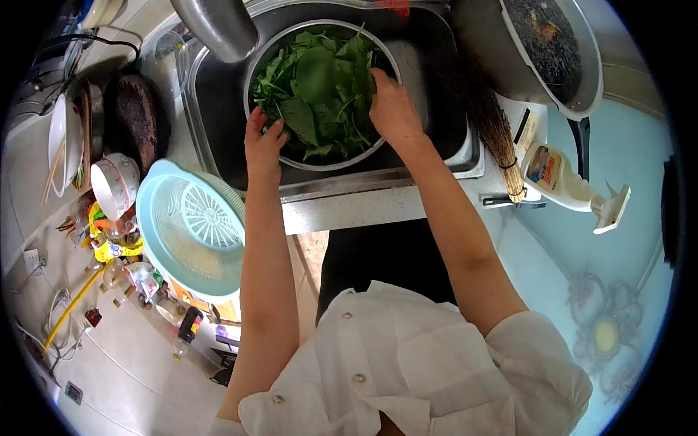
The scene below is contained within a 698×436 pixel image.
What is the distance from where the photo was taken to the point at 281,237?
31.7cm

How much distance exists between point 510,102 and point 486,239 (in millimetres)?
287

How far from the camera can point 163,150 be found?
0.389 metres

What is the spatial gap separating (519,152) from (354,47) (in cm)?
39.0

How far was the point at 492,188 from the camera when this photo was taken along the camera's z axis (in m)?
0.379

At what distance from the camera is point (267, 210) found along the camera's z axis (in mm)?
301

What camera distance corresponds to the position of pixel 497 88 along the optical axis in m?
0.242

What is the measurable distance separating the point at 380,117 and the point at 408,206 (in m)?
0.197

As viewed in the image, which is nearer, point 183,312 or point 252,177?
point 252,177

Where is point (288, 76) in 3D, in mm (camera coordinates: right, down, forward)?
(-96, -262, 362)

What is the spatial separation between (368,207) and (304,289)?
1.053 meters

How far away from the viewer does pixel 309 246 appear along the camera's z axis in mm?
1415

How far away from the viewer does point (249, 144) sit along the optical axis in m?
0.307

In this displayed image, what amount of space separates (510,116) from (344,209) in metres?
0.394

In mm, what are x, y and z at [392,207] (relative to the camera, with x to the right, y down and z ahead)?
(104, -11, 425)

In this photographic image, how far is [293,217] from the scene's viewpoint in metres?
0.453

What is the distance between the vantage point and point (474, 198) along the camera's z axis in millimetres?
398

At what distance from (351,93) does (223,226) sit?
39.9cm

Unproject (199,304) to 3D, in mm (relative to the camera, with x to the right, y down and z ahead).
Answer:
(-534, 353, 683)
